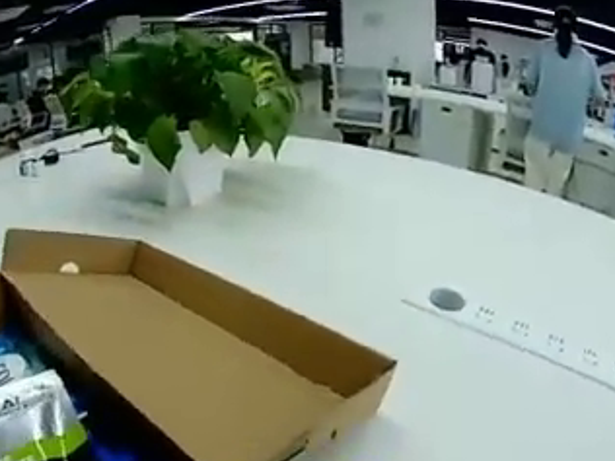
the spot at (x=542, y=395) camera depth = 0.290m.
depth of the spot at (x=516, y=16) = 5.193m.
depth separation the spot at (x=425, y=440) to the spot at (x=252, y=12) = 5.674m.
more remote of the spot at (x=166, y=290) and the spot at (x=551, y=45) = The spot at (x=551, y=45).
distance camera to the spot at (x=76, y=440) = 0.173m.
